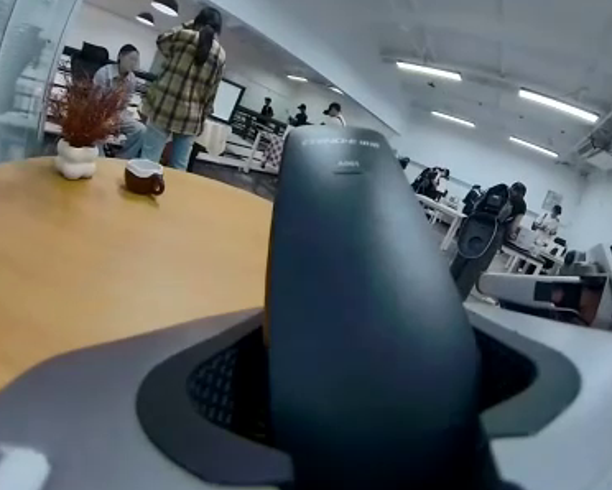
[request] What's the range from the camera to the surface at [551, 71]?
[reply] It's 2.02m away.
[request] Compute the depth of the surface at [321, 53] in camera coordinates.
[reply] The surface at [321, 53] sits about 3.52m away.
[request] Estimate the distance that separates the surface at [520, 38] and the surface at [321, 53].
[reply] About 3.30m apart.
